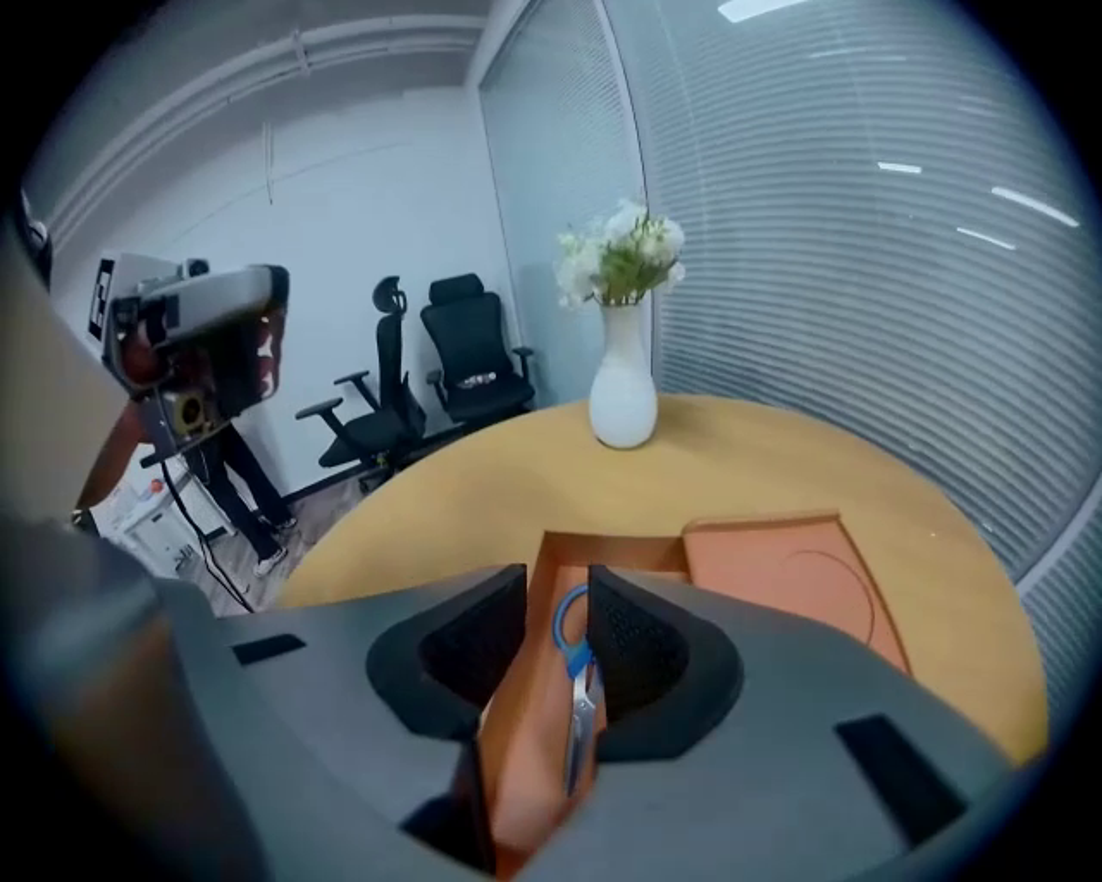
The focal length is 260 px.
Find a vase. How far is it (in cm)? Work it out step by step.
Pixel: (622, 397)
Endpoints: (596, 376), (650, 376)
Apparent size = 650 - 596 = 54 px
Real size ≈ 7.3 cm
Depth = focal length * real size / apparent size = 260 * 7.3 / 54 = 35.1 cm
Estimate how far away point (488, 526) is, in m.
0.289
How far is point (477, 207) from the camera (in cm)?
127.9
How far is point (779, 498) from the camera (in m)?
0.259
